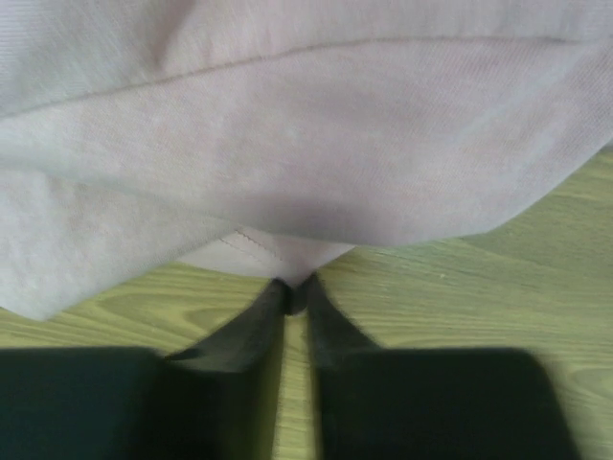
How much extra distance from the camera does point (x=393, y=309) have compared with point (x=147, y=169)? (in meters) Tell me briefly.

0.067 metres farther.

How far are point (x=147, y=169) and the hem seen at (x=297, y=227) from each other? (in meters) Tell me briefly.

I get 0.041 metres.

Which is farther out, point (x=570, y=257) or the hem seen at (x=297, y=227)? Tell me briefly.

Point (x=570, y=257) is farther.

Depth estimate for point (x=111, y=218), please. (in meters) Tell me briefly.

About 0.121 metres from the camera.

